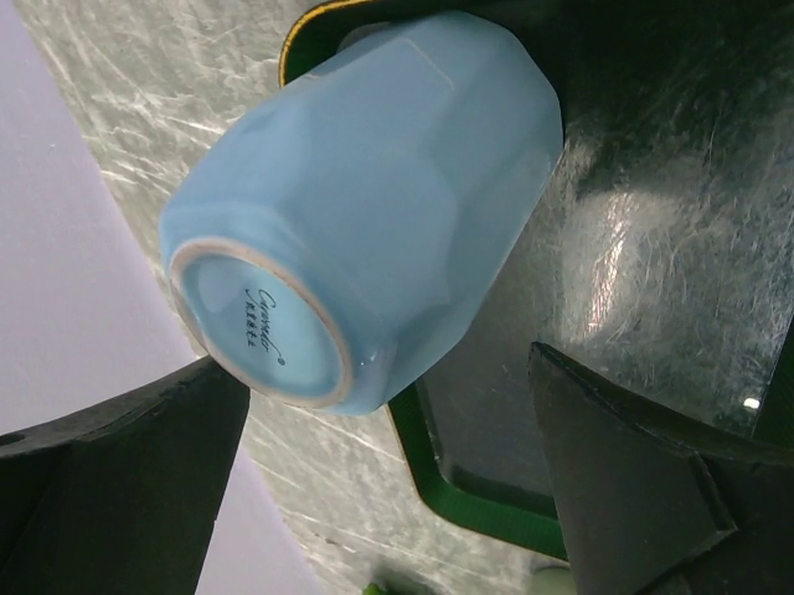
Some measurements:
Looking at the mug, how wide is it? Give it in cm. Roughly 7 centimeters
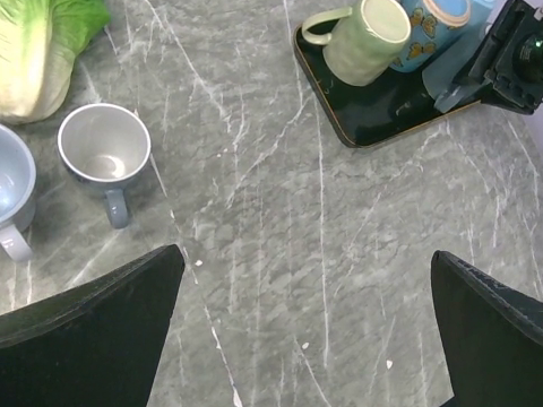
Looking at the base-up pale ceramic mug seen at 370,35, how wide is it? Give it in cm. Roughly 11 centimeters
